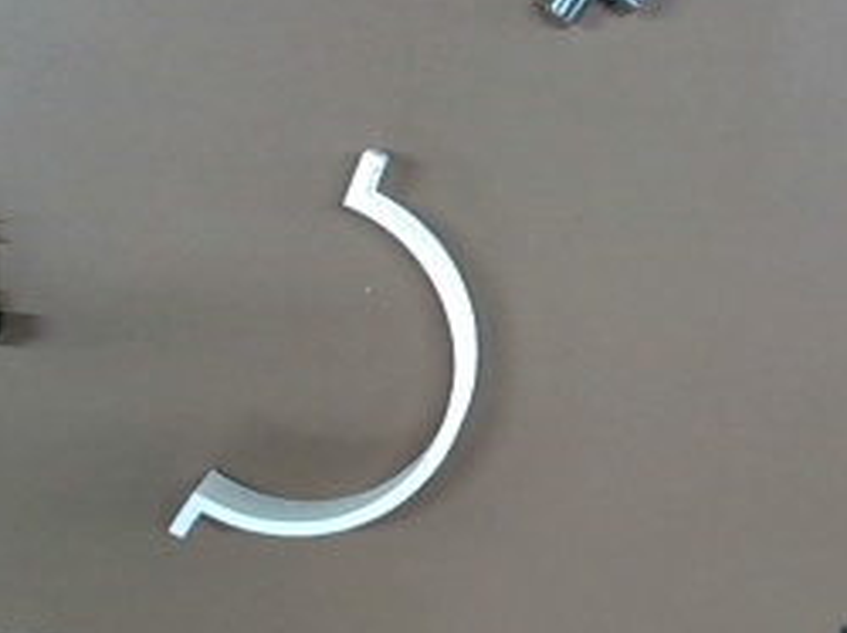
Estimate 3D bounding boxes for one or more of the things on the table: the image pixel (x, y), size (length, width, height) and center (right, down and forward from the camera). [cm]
white curved plastic part: [221, 499]; [18.7, 9.5, 2.0]; [-2.6, 3.0, 59.6] cm

